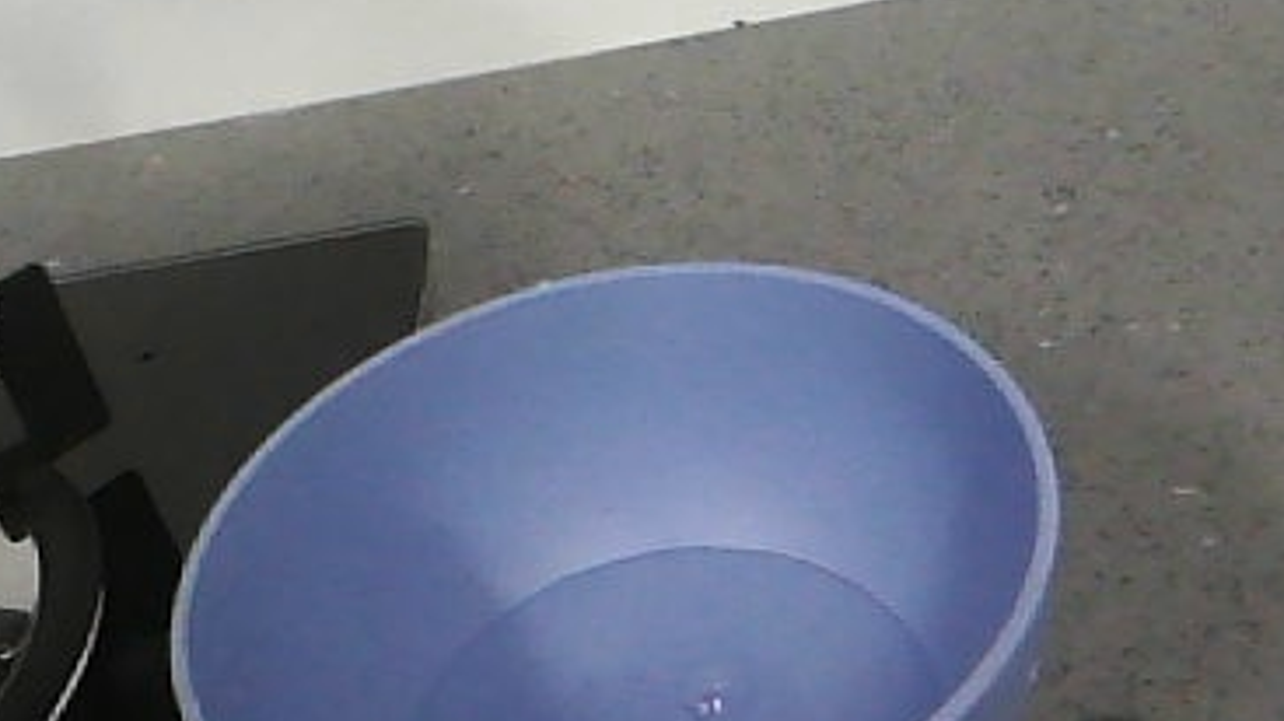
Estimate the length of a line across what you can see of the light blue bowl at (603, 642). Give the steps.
Actual span ≈ 14.0 cm
Opposite edges: (176, 631), (1040, 631)
Apparent span = 1040 - 176 = 864 px
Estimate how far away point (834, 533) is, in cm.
34.5
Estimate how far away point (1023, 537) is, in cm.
28.2
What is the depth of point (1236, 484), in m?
0.369
